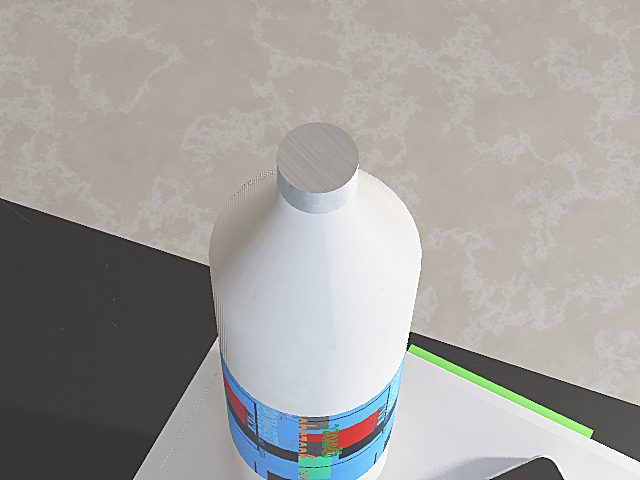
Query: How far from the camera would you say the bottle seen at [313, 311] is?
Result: Maybe 0.56 meters.
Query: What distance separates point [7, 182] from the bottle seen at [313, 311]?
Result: 1.54 meters or so.
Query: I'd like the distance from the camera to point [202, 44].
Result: Roughly 2.14 meters.
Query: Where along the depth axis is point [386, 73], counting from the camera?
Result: 2.12 meters.
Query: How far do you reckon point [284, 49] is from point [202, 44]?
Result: Around 0.12 meters, point to point.
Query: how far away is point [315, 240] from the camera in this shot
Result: About 0.54 meters.
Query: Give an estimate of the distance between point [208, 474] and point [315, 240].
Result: I get 0.29 meters.
